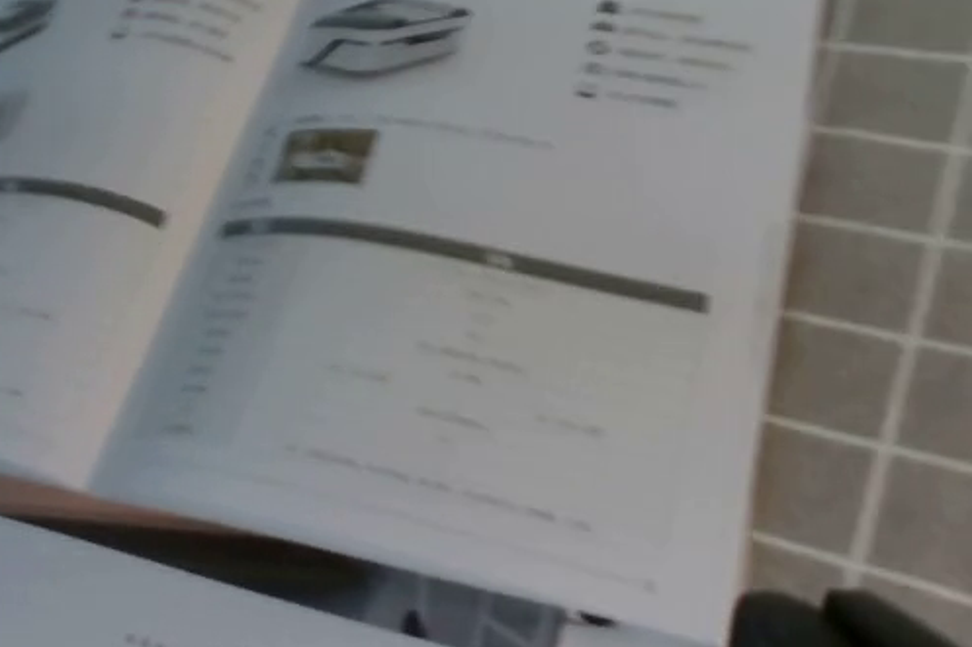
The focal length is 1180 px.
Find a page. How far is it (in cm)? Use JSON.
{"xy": [466, 350], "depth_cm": 39.1}
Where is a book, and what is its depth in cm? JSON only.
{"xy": [356, 239], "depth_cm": 42.2}
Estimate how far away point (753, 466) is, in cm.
35.5
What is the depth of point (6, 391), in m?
0.424
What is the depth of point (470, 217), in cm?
41.7
